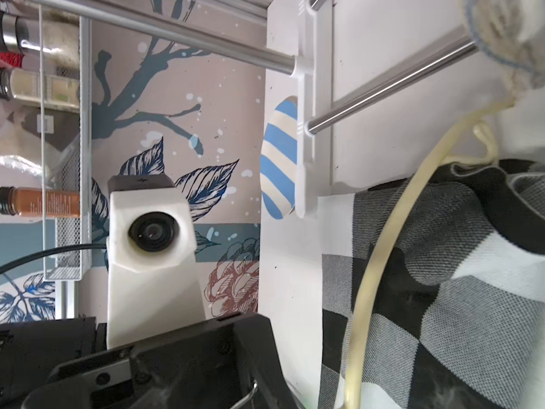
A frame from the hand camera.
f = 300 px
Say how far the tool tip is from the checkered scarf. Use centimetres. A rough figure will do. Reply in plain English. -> I estimate 19 centimeters.
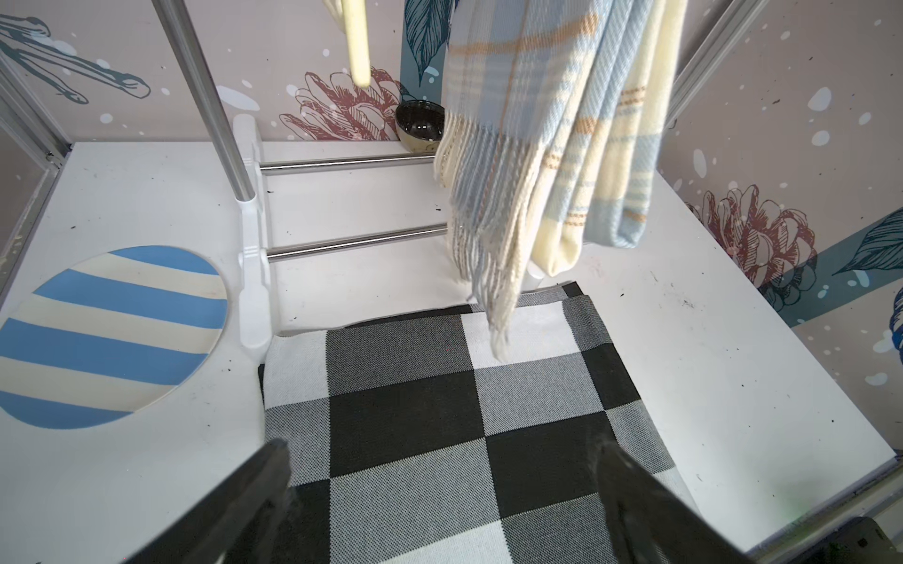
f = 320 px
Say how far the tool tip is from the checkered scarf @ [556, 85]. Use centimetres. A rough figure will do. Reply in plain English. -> I estimate 19 centimeters.
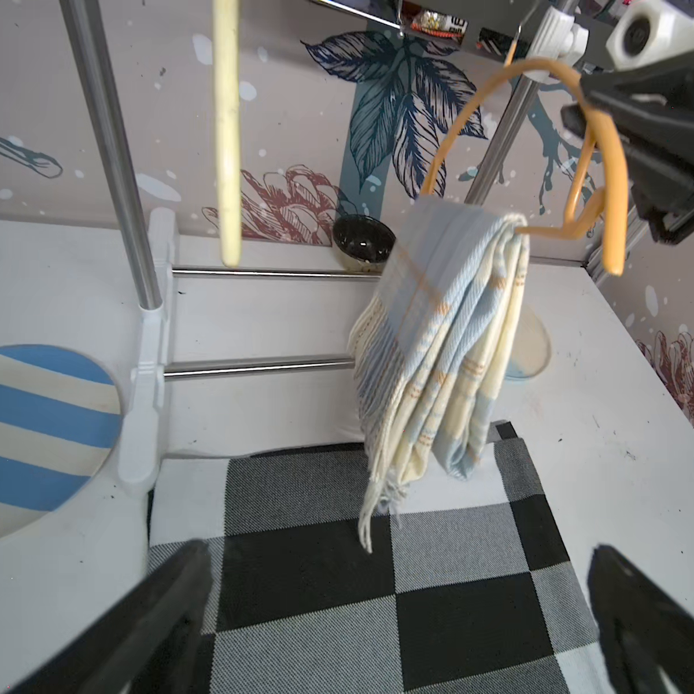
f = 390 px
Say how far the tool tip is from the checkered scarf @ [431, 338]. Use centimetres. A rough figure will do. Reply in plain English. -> I estimate 18 centimeters.
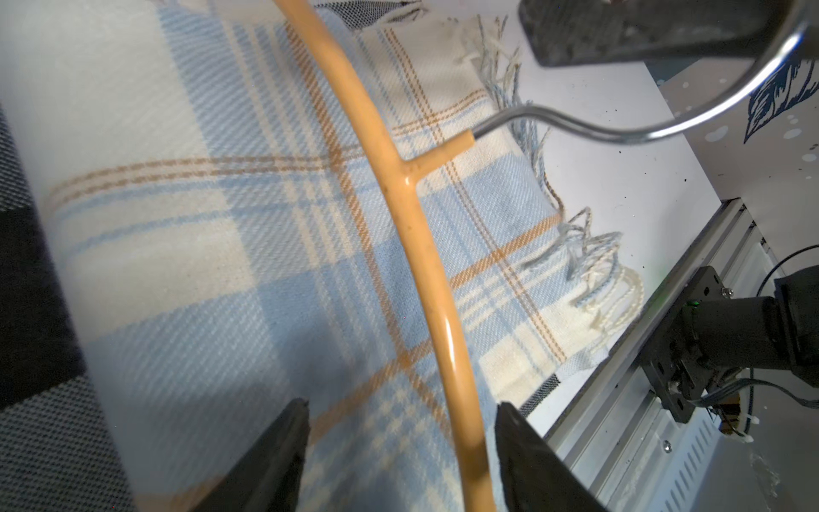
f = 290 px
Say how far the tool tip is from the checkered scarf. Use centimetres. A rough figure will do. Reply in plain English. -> I estimate 8 centimeters.
